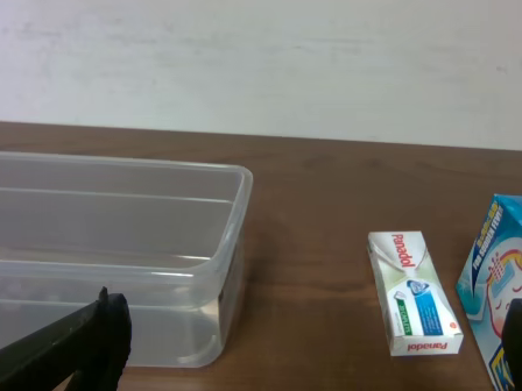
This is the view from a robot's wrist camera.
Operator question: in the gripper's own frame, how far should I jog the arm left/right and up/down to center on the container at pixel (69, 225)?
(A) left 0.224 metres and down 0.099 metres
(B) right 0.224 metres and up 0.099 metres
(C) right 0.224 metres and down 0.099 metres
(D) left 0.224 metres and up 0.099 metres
A
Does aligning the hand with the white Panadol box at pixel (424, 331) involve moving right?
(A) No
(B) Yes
B
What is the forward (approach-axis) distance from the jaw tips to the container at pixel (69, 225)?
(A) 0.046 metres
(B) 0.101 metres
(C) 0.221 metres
C
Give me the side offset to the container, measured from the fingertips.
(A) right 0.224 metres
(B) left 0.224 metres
B
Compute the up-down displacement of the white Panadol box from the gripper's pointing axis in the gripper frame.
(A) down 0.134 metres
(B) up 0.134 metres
A
